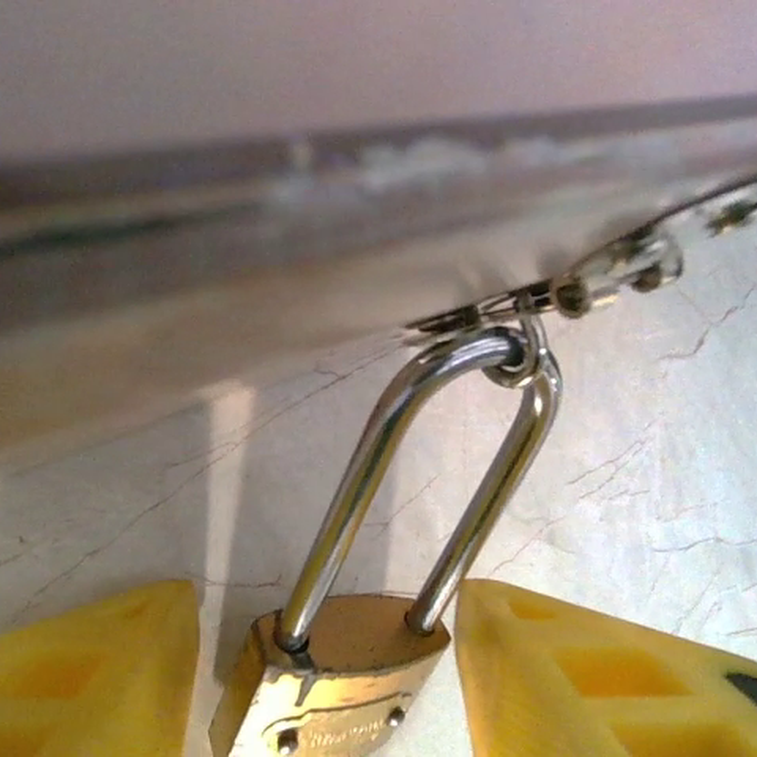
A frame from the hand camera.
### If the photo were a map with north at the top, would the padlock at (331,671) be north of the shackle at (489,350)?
no

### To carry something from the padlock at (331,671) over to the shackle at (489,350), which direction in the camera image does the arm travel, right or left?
right

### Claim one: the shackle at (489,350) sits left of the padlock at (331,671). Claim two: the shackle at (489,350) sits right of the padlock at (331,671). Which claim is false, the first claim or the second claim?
the first claim

